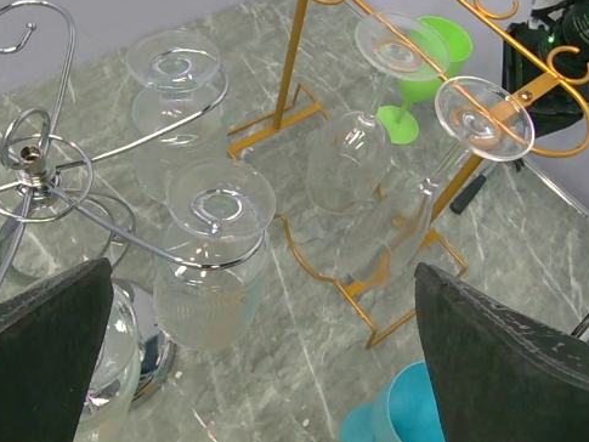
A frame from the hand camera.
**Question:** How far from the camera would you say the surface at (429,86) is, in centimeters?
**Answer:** 68.2

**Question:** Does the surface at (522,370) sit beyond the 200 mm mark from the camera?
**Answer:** no

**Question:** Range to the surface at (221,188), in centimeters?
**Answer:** 27.8

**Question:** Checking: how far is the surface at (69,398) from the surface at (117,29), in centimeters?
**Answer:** 73.1

